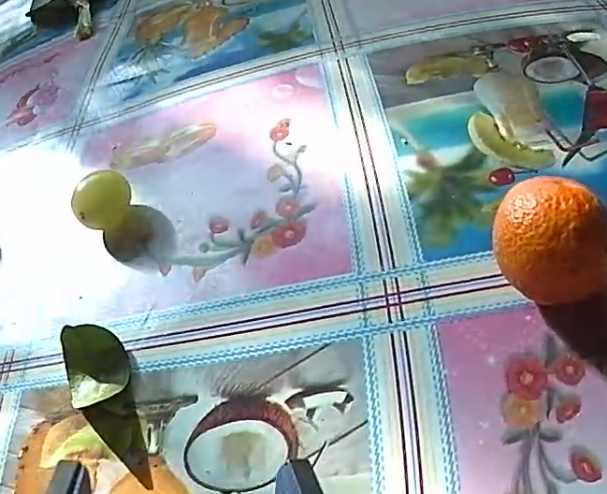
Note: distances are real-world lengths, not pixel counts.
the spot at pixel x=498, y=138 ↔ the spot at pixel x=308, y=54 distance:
4.4 inches.
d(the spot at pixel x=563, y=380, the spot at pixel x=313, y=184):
4.5 inches.
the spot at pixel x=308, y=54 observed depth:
10.8 inches.
